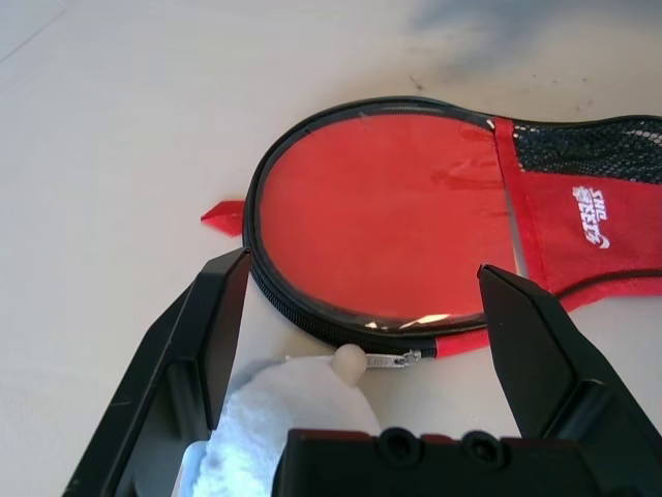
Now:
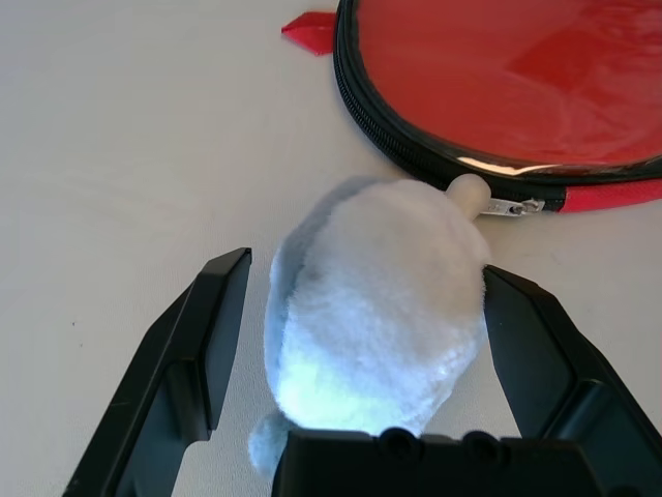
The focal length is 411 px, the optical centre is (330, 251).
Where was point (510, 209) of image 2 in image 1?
[395, 361]
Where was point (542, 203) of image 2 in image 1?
[419, 353]
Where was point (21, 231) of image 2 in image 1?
out of view
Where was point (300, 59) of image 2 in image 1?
[216, 240]
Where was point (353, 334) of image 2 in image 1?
out of view
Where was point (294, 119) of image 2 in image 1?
hidden
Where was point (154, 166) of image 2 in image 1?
[82, 344]
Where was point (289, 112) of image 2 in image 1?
hidden
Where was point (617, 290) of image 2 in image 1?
[490, 423]
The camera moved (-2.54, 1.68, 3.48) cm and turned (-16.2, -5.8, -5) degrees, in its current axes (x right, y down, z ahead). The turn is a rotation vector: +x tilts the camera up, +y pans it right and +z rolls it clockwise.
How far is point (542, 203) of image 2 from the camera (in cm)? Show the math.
Same point in image 1: (419, 353)
Lens distortion: small
With the camera's turn undone = (419, 353) rotated by (16.2, 5.8, 5) degrees = (456, 245)
Disparity in x = 456 - 542 = -86 px
Pixels from centre = 456 - 330 = 126 px
Depth = (focal length * move right - pixels from centre * move ahead) / disparity = (411 * (-2.54) - 126 * 3.48) / (-86) = (-1043.94 - 438.48) / (-86) = -1482.42 / (-86) = 17.2 cm
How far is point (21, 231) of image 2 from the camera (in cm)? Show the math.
Same point in image 1: out of view, so can't triangulate
Depth ≈ 20.6 cm
